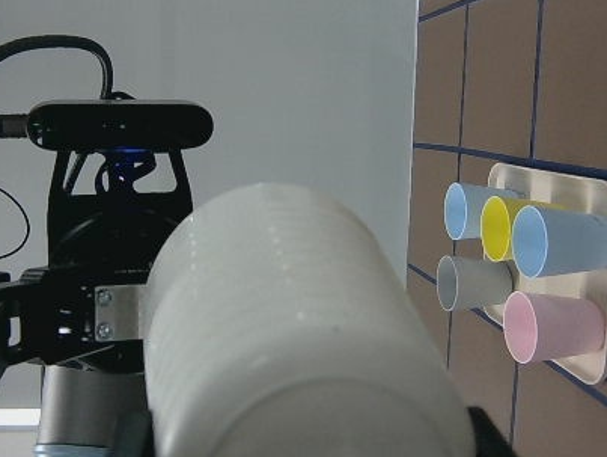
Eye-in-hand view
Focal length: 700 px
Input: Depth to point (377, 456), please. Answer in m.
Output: About 0.132 m
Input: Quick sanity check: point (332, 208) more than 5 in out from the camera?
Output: Yes
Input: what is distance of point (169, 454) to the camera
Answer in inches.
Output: About 5.2 in
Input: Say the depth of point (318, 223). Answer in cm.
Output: About 17.7 cm
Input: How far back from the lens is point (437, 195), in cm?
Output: About 124.8 cm
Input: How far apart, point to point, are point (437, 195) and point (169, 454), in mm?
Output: About 1150 mm
